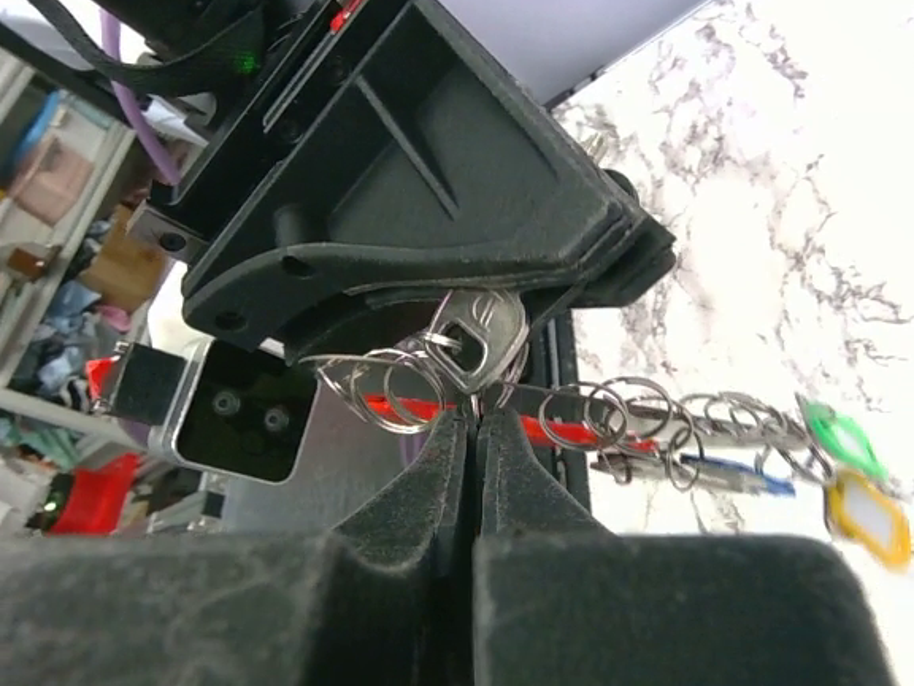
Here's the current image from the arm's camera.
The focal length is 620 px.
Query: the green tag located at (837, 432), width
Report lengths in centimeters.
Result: 2.3
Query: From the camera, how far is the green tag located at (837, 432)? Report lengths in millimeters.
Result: 358
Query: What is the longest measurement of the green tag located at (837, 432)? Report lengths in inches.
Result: 2.7
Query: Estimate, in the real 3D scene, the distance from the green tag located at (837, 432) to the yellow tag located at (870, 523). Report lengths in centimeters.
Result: 5.3
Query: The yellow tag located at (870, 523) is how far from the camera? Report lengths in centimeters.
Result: 32.9
